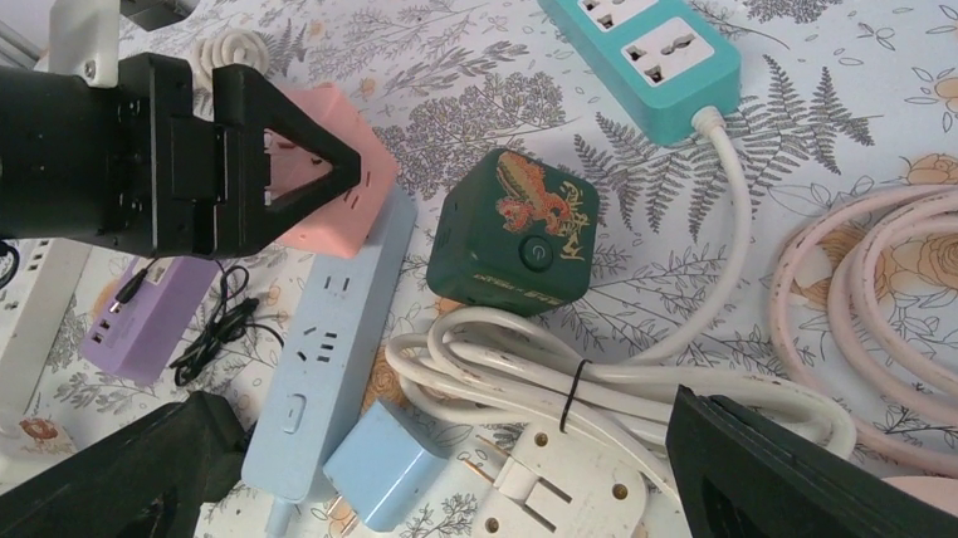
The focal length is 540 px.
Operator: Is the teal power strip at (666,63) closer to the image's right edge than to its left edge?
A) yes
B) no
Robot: A)
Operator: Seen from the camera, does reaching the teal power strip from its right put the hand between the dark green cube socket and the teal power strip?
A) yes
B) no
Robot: B)
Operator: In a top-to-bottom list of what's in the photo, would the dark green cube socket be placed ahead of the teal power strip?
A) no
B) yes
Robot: A)
